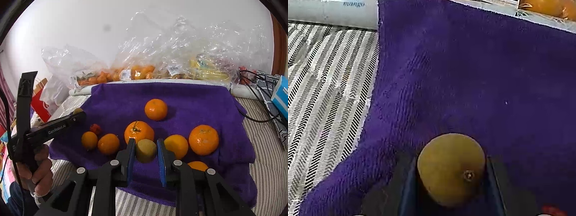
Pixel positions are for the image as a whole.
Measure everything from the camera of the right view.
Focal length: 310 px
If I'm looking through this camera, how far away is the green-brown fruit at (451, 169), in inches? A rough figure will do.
roughly 4 in
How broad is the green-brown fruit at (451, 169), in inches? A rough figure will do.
roughly 1 in
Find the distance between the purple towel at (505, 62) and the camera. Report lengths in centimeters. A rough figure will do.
roughly 20 cm
